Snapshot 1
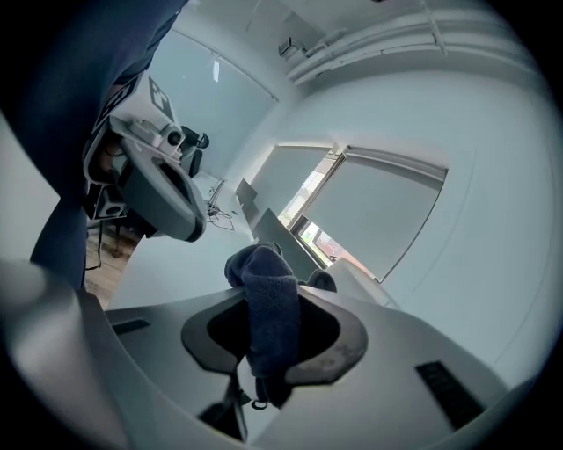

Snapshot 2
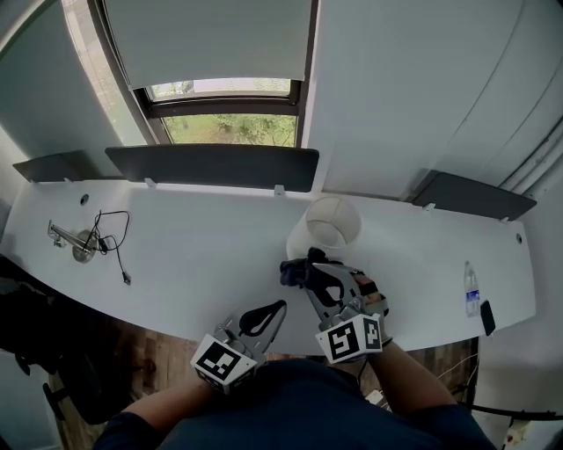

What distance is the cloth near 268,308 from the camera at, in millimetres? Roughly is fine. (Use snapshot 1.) 71mm
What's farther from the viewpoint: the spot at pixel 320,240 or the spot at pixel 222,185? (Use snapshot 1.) The spot at pixel 320,240
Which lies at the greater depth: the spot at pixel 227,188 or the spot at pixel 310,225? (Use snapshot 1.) The spot at pixel 227,188
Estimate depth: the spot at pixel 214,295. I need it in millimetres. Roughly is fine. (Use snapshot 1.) 77mm
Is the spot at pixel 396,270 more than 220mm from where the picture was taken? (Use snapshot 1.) Yes
